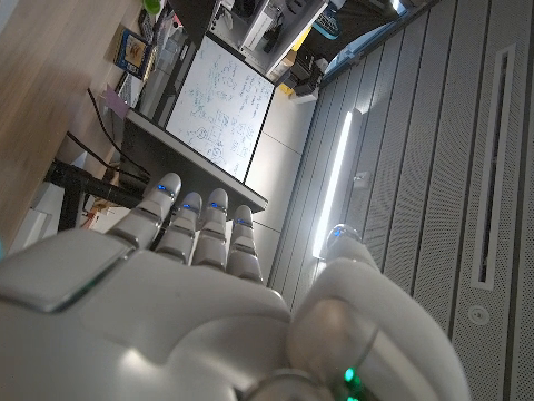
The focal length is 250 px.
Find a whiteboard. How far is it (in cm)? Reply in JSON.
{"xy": [217, 115], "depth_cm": 212.5}
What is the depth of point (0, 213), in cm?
34.7
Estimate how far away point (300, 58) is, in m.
2.297
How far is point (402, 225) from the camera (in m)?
1.508
